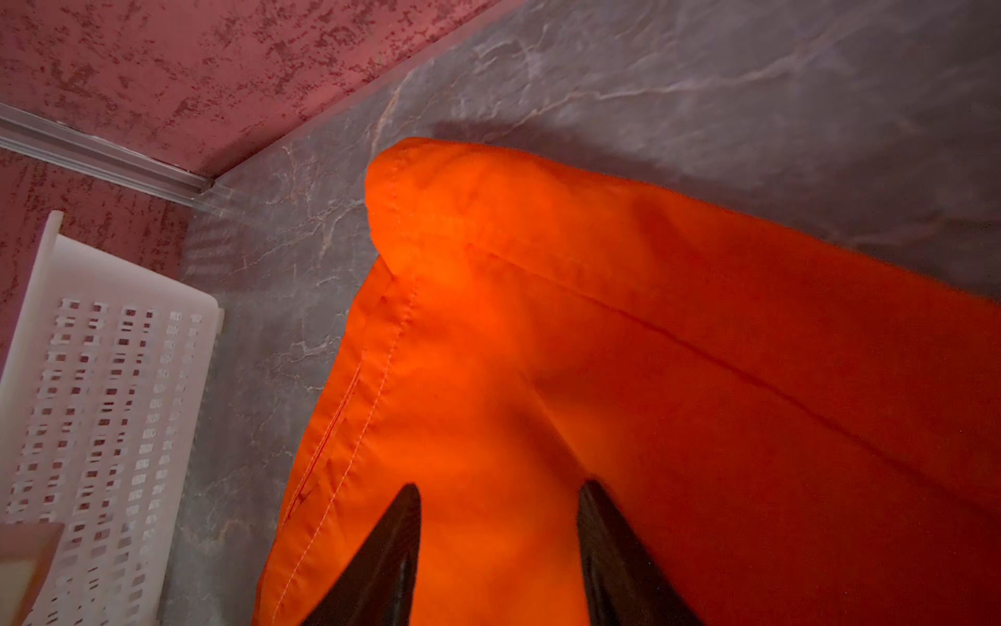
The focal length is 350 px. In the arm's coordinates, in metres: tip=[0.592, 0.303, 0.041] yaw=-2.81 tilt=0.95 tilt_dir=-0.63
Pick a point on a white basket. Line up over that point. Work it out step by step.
White basket: at (108, 406)
Where the gripper would land: (528, 492)
Error right in the picture ≈ -0.308 m
Error up in the picture ≈ 0.027 m
Picture right, in the arm's axes = (cos(yaw), sin(yaw)) = (cos(-2.81), sin(-2.81)) = (-0.946, -0.326)
Picture up, in the arm's axes = (-sin(yaw), cos(yaw)) = (0.326, -0.946)
Move = error right × picture right + error up × picture up = -0.308 × (-0.946, -0.326) + 0.027 × (0.326, -0.946) = (0.300, 0.075) m
New position = tip + move = (0.592, 0.303) + (0.300, 0.075) = (0.892, 0.378) m
Length of the move = √(0.300² + 0.075²) = 0.309 m
Lined up before the move (within 0.02 m)? 0.309 ≥ 0.02, so no
